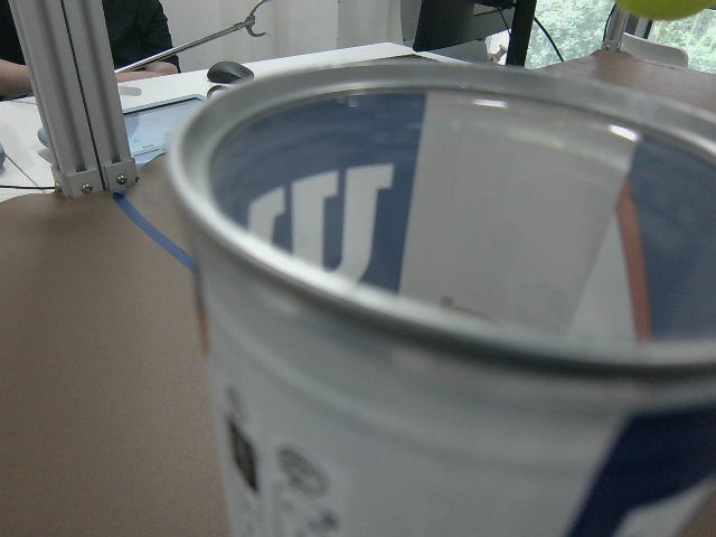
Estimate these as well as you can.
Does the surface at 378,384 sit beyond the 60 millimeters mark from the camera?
yep
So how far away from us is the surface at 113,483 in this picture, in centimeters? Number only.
25.3
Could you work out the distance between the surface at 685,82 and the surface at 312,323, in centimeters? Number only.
117.5
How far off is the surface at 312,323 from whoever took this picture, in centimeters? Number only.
10.0
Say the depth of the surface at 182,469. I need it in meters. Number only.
0.262
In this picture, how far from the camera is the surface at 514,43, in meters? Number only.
1.096
